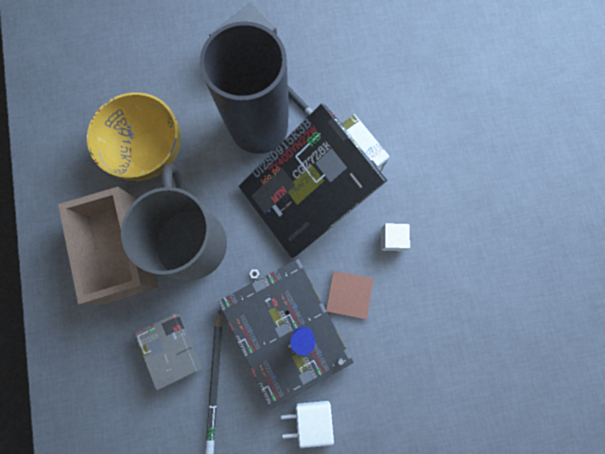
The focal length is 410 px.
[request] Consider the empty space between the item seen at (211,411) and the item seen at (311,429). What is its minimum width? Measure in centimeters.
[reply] 7
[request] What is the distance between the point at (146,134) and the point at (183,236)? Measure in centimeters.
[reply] 14
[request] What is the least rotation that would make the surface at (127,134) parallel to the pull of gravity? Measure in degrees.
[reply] 44
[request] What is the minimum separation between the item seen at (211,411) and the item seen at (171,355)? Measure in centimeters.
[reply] 1
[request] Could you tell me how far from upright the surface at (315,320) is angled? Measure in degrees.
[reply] 90
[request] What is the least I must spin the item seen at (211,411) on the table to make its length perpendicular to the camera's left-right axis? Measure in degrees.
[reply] 2
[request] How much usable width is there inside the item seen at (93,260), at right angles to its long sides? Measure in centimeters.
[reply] 5
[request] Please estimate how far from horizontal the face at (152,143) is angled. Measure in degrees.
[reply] 0
